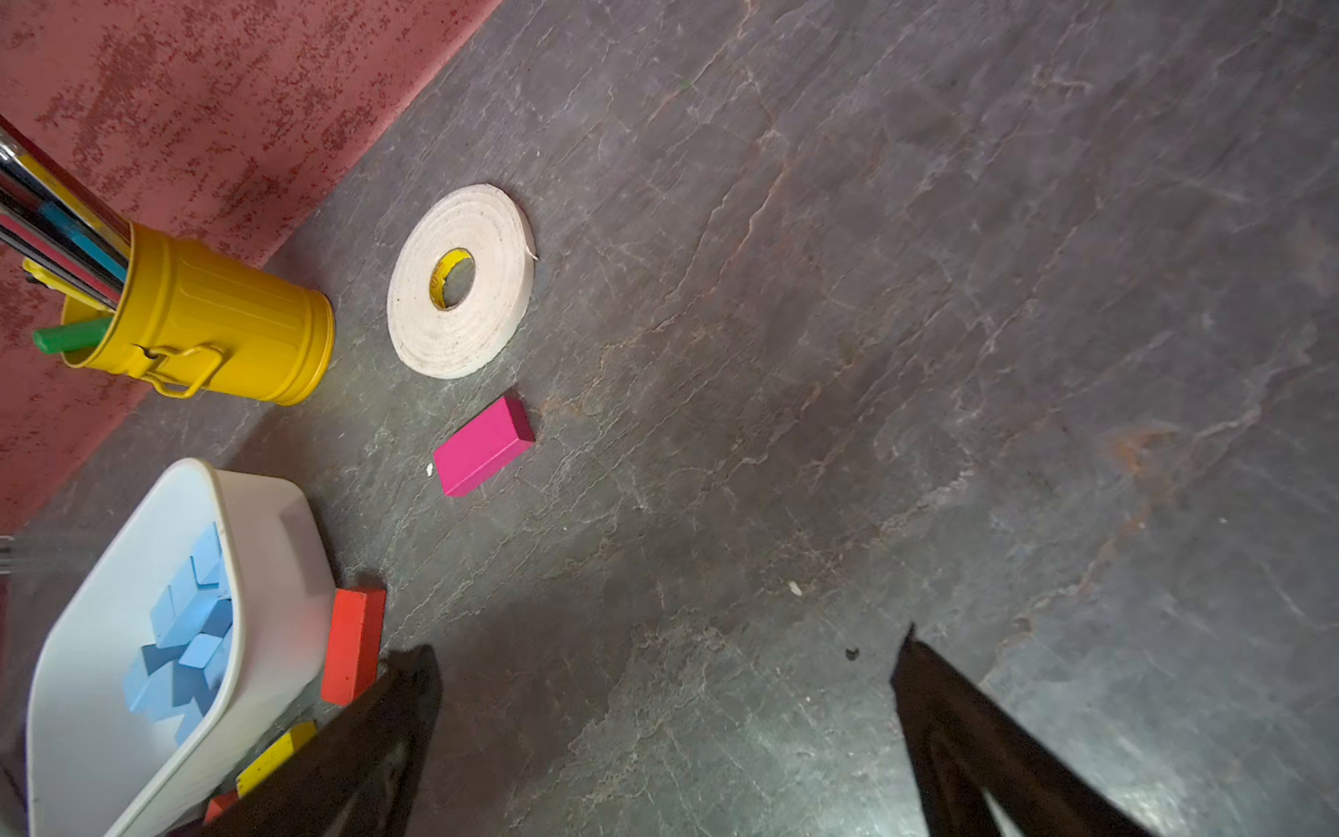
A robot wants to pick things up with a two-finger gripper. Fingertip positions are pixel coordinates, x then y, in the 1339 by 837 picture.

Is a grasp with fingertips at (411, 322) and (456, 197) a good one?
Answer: No

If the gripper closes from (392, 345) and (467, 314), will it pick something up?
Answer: No

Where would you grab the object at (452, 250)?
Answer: [[465, 276], [511, 180]]

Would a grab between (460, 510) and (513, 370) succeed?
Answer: No

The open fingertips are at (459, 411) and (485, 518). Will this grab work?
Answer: Yes

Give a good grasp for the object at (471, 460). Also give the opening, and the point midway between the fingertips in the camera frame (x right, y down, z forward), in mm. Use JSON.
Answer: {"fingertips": [[476, 411], [502, 488]], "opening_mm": 51, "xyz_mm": [-102, 21, 280]}

